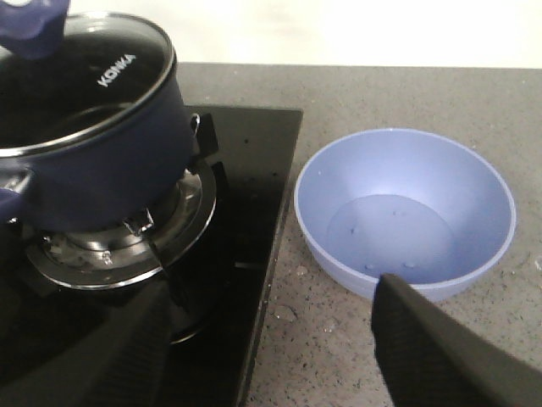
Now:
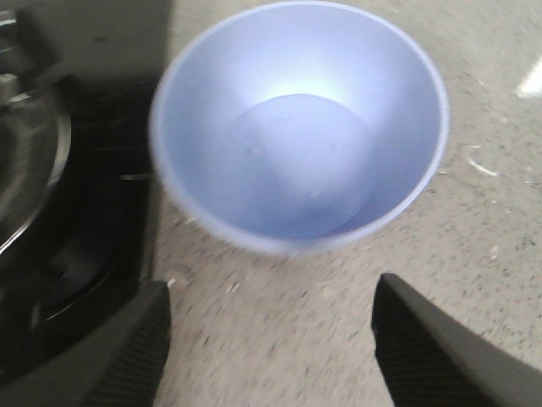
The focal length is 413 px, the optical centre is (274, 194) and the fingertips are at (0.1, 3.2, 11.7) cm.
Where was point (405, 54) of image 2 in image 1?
[482, 173]
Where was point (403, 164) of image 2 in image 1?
[478, 254]
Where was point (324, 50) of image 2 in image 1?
[417, 165]
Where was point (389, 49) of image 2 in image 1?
[470, 169]
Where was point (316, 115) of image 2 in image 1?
[406, 211]
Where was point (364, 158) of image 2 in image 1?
[445, 247]
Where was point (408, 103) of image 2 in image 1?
[484, 208]
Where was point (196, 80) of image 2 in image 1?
[321, 172]
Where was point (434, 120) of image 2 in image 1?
[505, 223]
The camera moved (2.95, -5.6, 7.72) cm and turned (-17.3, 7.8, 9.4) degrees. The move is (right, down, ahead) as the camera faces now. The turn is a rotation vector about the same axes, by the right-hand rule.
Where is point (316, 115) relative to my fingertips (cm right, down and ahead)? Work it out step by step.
Match in image 1: (406, 211)
Lens distortion: small
Corrected for the turn = (406, 211) rotated by (17.3, -7.8, -9.4) degrees = (341, 68)
Parallax in y = 68 - 115 = -47 px
Pixels from centre = 68 - 194 = -126 px
Depth = (focal length * move down - pixels from centre * move ahead) / parallax = (413 * (-5.6) - (-126) * 7.72) / (-47) = (-2312.8 - (-972.72)) / (-47) = -1340.08 / (-47) = 28.5 cm
Right of the camera = (x - centre x) * depth / focal length = (316 - 274) * 28.5 / 413 = 2.9 cm
Down from the camera = (y - centre y) * depth / focal length = (115 - 194) * 28.5 / 413 = -5.5 cm
From the fingertips = (right, down, depth) - fingertips = (2.9, -5.5, 28.5) - (0.1, 3.2, 11.7) = (2.8, -8.7, 16.8) cm
Between the fingers? no
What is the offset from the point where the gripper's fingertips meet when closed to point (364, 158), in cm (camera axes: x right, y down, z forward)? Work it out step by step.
Match in image 1: (445, 247)
Lens distortion: small
Corrected for the turn = (445, 247) rotated by (17.3, -7.8, -9.4) degrees = (380, 99)
Parallax in y = 99 - 158 = -59 px
Pixels from centre = 99 - 194 = -95 px
Depth = (focal length * move down - pixels from centre * move ahead) / parallax = (413 * (-5.6) - (-95) * 7.72) / (-59) = (-2312.8 - (-733.4)) / (-59) = -1579.4 / (-59) = 26.8 cm
Right of the camera = (x - centre x) * depth / focal length = (364 - 274) * 26.8 / 413 = 5.8 cm
Down from the camera = (y - centre y) * depth / focal length = (158 - 194) * 26.8 / 413 = -2.3 cm
From the fingertips = (right, down, depth) - fingertips = (5.8, -2.3, 26.8) - (0.1, 3.2, 11.7) = (5.7, -5.5, 15.1) cm
Between the fingers? no
